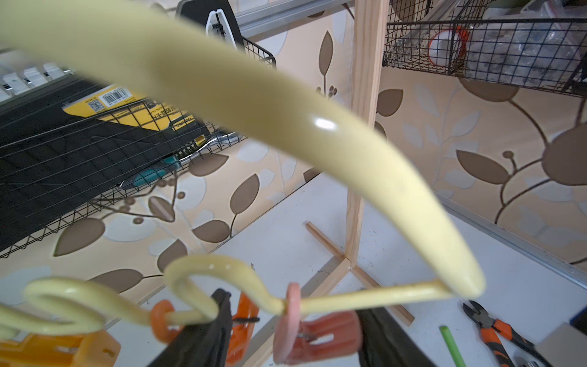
Where do I need to move, side to side and up and down, to be pointing at the rack at <526, 52>? 0.260 meters right, 0.107 meters up
Estimate depth: the rack at <526, 52>. around 0.227 meters
